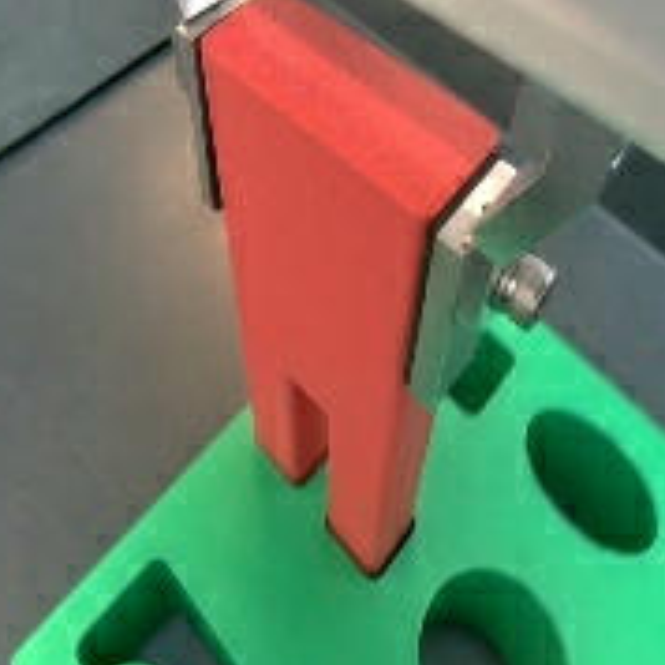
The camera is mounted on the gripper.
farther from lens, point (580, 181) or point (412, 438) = point (412, 438)
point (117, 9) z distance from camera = 403 millimeters
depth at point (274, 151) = 123 millimeters
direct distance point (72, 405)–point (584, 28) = 274 millimeters
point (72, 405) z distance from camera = 286 millimeters
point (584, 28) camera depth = 72 millimeters
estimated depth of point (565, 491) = 273 millimeters
